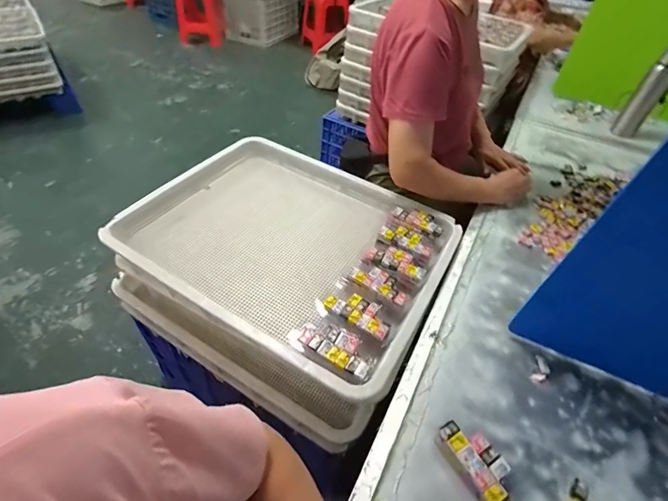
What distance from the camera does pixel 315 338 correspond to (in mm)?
579

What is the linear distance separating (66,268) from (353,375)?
4.994 feet

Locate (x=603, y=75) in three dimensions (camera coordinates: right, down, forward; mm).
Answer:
(990, -642, 1294)

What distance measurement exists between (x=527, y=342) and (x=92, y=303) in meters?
1.563

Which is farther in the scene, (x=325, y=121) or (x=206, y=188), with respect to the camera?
(x=325, y=121)

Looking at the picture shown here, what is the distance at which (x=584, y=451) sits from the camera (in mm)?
503

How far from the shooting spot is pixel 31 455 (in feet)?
0.521

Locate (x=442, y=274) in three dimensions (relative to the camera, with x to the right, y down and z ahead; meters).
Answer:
(0.214, 0.048, 0.694)

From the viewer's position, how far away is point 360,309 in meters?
0.617

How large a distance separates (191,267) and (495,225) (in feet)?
2.347

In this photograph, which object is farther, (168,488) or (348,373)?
(348,373)

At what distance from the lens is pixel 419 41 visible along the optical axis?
2.220 feet

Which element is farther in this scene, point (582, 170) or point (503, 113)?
point (503, 113)

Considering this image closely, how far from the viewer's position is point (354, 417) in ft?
2.066

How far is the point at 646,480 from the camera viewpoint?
1.601 ft

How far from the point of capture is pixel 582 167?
106.5cm

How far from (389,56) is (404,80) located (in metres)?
0.064

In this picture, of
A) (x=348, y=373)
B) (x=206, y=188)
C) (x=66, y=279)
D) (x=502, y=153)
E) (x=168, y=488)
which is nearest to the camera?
(x=168, y=488)

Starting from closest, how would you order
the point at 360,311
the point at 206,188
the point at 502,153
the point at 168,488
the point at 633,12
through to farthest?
the point at 168,488, the point at 360,311, the point at 206,188, the point at 502,153, the point at 633,12

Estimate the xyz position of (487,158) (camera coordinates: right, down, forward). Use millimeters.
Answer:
(446, -266, 1023)

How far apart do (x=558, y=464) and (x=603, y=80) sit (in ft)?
4.626

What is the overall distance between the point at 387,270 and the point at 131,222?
559mm

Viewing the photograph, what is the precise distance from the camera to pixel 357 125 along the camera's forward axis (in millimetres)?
1647
